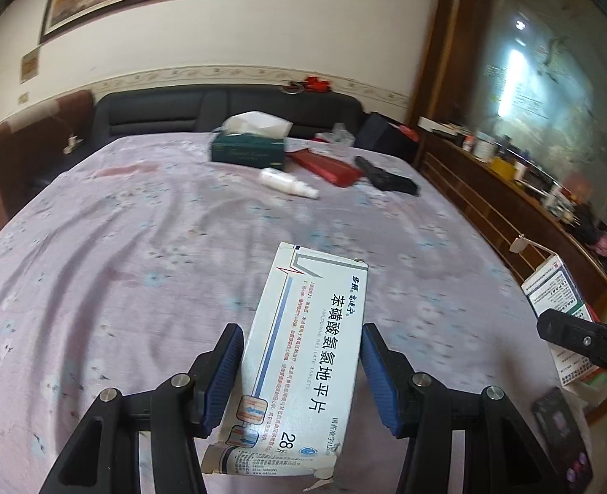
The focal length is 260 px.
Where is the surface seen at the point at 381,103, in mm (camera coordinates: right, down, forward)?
(542, -1010, 1565)

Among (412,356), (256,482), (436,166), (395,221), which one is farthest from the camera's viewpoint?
(436,166)

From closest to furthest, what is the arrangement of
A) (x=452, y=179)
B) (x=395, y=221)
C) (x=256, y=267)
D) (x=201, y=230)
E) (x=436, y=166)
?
(x=256, y=267) → (x=201, y=230) → (x=395, y=221) → (x=452, y=179) → (x=436, y=166)

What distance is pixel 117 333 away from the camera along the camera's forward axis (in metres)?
0.166

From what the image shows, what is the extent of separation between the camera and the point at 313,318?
0.115m

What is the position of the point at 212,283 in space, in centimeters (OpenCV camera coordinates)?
(-8.6, 3.4, 23.3)

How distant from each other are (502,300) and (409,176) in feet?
1.332

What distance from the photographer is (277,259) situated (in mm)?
136

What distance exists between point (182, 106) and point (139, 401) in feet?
5.291

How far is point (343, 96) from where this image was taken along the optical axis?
56.48 inches

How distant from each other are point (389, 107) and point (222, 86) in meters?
1.126

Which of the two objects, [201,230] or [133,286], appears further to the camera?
[201,230]

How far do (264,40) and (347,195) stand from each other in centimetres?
152.2

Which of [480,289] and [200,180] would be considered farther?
[200,180]

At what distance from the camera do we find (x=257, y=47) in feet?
4.219

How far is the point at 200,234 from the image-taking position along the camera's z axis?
11.35 inches

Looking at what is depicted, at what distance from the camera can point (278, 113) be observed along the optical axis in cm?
134.7

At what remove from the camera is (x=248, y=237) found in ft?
0.981

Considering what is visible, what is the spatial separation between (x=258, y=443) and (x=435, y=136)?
138.3 centimetres

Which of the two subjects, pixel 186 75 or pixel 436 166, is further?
pixel 186 75

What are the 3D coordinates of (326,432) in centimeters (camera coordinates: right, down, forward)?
(0.9, 7.3, 8.4)

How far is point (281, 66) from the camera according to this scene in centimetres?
138.6

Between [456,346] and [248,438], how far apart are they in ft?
0.738
